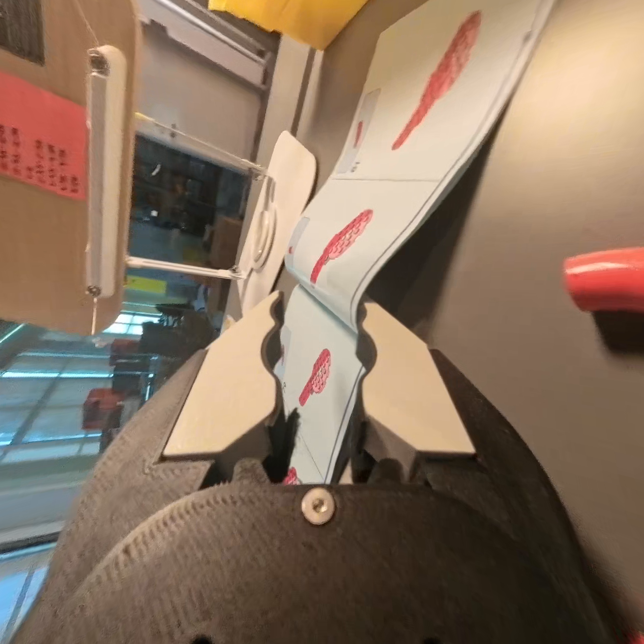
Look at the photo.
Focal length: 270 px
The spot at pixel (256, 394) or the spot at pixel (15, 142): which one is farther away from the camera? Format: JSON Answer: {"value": "spot at pixel (15, 142)"}
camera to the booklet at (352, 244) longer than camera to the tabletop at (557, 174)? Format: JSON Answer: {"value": true}
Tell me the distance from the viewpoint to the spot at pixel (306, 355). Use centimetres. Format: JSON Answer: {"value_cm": 21.3}
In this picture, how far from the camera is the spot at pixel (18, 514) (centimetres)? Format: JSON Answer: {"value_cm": 241.8}
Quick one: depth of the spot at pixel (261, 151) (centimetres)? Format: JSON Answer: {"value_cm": 42.9}
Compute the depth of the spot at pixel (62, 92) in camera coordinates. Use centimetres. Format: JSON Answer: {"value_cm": 21.8}
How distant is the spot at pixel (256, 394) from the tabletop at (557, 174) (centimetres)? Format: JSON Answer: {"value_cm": 12.0}
